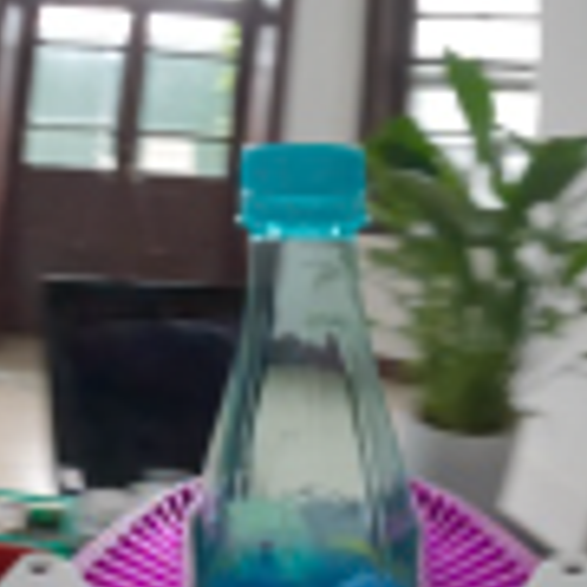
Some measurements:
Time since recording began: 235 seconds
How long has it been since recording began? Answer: It has been 235 seconds since recording began.
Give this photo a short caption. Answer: Teal-capped bottle near a potted plant
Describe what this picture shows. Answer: A clear bottle with a teal cap stands in front of a pink slatted basket, with a leafy potted plant, a dark screen-like object and brown-framed glass panes blurred in the background.
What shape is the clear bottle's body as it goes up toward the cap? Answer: Tapered, like a cone
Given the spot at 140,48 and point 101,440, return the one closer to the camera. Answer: point 101,440
